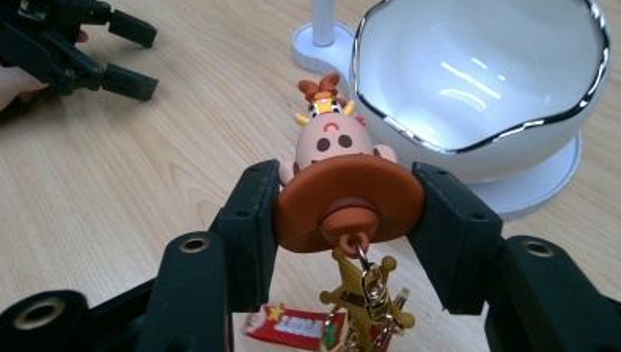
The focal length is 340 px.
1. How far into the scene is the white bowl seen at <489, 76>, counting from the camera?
about 9.4 inches
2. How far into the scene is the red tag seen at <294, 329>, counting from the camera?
about 7.6 inches
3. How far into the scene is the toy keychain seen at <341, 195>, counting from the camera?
about 3.6 inches
